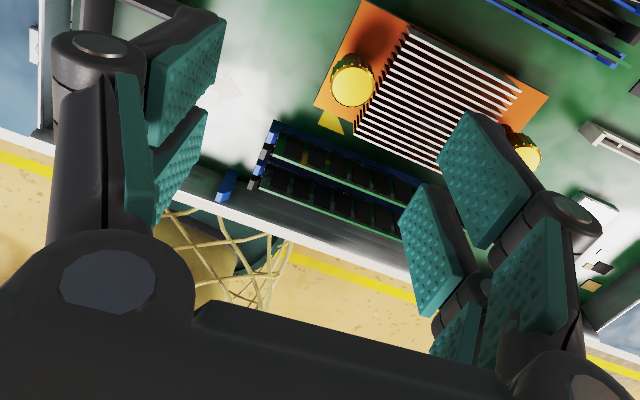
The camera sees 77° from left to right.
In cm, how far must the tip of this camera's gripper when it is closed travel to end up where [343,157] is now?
12.1

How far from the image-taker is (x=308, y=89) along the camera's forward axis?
0.759 ft

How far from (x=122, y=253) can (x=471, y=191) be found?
0.10 metres

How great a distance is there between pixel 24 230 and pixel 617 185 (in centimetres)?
179.5

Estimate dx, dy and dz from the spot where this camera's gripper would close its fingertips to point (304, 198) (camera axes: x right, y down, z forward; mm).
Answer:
(-10, 14, 111)

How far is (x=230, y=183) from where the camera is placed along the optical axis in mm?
254

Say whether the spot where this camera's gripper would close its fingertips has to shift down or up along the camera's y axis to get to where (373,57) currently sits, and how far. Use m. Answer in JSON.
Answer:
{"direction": "up", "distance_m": 0.057}

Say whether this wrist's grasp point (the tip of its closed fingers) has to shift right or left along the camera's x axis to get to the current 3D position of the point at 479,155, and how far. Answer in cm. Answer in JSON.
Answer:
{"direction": "right", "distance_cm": 4.4}

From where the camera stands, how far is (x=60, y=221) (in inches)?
1.95

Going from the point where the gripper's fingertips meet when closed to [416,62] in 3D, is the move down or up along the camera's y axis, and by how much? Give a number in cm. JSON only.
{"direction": "up", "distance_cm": 5.0}

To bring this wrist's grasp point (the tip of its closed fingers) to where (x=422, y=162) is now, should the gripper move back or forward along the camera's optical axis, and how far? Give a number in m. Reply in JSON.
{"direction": "forward", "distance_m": 0.092}

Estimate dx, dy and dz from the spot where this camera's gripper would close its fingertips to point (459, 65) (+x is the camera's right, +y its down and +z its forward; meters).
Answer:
(0.066, -0.050, 0.065)

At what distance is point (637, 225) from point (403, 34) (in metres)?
0.22

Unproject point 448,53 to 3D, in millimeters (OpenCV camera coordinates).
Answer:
(59, -67, 185)

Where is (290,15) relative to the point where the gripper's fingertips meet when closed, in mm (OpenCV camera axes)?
(-16, -80, 80)

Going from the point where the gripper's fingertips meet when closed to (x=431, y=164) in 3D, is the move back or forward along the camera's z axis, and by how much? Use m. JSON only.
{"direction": "forward", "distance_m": 0.096}

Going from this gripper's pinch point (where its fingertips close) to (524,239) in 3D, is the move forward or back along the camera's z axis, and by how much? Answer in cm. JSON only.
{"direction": "back", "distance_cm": 3.7}

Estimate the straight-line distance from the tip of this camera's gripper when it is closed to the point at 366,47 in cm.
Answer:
9.9

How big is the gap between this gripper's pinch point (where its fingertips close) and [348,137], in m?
0.12

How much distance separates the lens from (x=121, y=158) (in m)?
0.05
